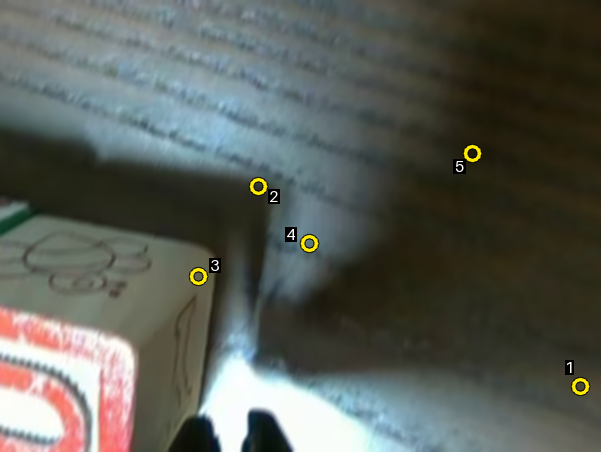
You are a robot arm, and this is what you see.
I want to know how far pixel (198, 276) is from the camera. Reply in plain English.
Pixel (198, 276) appears at a camera distance of 0.097 m.

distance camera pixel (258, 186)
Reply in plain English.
In this image, the depth of pixel (258, 186) is roughly 0.100 m.

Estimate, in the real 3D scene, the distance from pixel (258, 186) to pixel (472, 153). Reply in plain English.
The real-world distance between pixel (258, 186) and pixel (472, 153) is approximately 0.028 m.

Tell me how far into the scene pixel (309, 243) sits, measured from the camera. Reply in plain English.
Measured from the camera, pixel (309, 243) is 0.101 m away.

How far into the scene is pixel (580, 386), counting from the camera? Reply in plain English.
Judging by eye, pixel (580, 386) is 0.101 m from the camera.

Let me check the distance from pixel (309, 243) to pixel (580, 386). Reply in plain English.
Straight-line distance, pixel (309, 243) to pixel (580, 386): 0.040 m.

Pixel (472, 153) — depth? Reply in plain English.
Pixel (472, 153) has a depth from the camera of 0.094 m.

